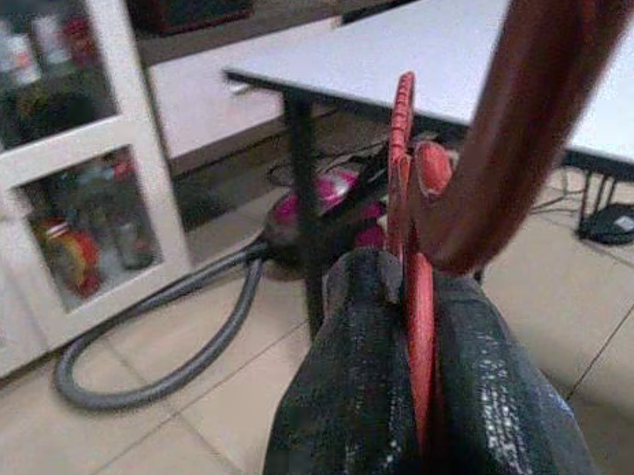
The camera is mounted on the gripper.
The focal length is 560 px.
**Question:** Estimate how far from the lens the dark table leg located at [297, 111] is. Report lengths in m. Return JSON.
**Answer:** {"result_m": 0.610}

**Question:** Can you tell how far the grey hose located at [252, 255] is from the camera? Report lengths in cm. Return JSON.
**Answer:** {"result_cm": 130.2}

